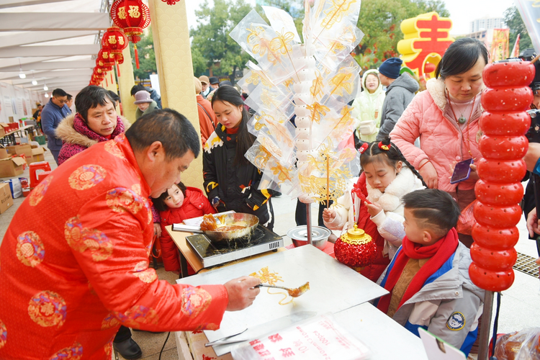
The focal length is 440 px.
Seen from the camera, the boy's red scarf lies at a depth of 5.2ft.
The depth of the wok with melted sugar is 6.5ft.
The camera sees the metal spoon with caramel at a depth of 4.8ft.
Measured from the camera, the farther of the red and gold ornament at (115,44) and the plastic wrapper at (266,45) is the red and gold ornament.
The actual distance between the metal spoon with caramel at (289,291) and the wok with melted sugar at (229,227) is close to 2.0ft.
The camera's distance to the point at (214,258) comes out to 5.6ft.
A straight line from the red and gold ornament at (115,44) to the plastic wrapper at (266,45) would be 10.9ft long.
